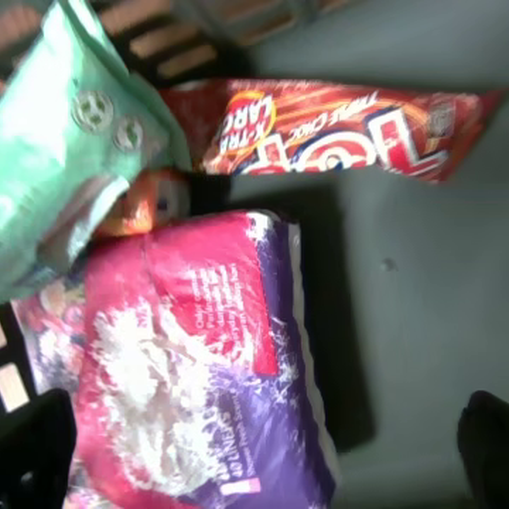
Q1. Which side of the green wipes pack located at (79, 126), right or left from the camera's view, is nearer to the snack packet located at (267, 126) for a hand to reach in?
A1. Right

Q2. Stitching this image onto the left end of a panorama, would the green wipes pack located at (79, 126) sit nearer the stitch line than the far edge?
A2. No

